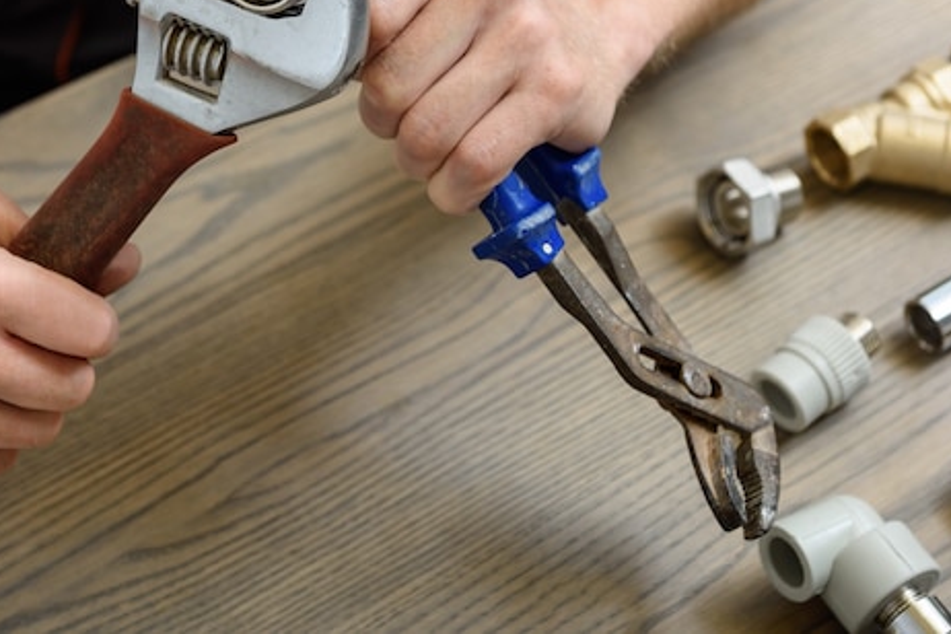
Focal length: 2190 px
**How wide is the white plastic fitting at pixel x=816, y=369, for grasping purposes (inches)? Digits only.**
1.4

**I'd like the distance from the camera to the white plastic fitting at pixel x=816, y=369. (in inches) Digits only.**
34.1

**How far back from the lens is the adjustable wrench (inches)? Digits only.**
30.1

